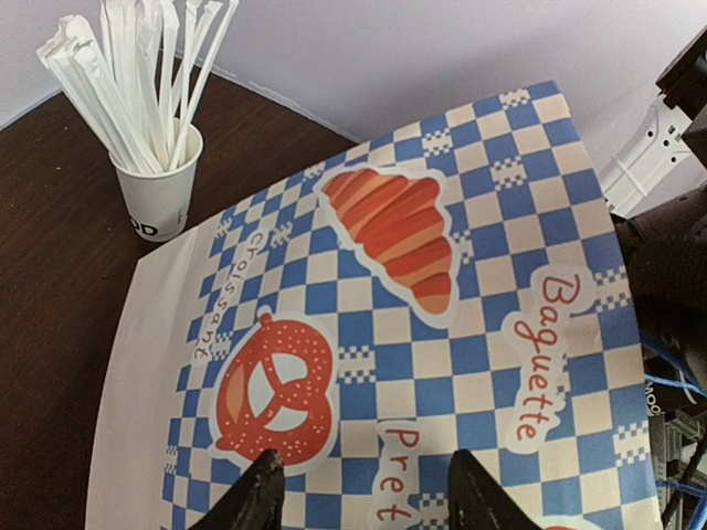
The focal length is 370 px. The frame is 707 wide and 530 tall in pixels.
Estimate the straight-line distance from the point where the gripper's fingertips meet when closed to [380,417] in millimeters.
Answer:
24

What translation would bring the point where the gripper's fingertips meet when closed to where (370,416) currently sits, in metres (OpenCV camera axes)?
(0.001, -0.006, 0.024)

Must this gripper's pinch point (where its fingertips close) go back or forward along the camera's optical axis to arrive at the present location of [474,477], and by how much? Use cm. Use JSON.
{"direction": "back", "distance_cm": 1.8}

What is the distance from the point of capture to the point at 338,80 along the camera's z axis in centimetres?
55.8

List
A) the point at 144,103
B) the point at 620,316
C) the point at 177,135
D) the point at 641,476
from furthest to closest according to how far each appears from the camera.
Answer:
the point at 177,135, the point at 144,103, the point at 620,316, the point at 641,476

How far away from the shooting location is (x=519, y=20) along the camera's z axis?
39.5 cm

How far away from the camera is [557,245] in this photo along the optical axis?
11.3 centimetres

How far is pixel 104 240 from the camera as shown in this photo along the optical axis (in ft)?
1.083

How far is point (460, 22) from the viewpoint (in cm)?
42.9

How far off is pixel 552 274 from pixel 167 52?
1.078ft

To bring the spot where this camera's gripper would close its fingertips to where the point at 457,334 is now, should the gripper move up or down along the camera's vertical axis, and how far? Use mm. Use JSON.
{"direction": "up", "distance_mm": 34}

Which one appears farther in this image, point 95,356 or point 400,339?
point 95,356

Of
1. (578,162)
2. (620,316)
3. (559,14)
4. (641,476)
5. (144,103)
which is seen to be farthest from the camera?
(559,14)

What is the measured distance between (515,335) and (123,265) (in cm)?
36.5

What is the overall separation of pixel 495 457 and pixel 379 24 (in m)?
0.568

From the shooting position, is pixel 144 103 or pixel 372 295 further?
pixel 144 103

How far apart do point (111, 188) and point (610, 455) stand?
49.0cm

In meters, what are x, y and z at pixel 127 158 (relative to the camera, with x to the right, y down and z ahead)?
(-0.192, -0.096, 0.251)

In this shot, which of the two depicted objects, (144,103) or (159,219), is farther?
(159,219)

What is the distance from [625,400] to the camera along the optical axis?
0.084 m

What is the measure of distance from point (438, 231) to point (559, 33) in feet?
1.540

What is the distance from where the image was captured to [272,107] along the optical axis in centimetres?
55.0

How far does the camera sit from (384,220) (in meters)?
0.152

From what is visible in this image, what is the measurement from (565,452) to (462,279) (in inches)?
2.59

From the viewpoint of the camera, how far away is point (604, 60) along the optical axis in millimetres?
384

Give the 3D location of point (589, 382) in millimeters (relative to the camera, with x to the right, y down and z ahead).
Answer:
(66, 31, 92)

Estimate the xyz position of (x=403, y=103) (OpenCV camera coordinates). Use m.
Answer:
(0.065, -0.277, 0.551)
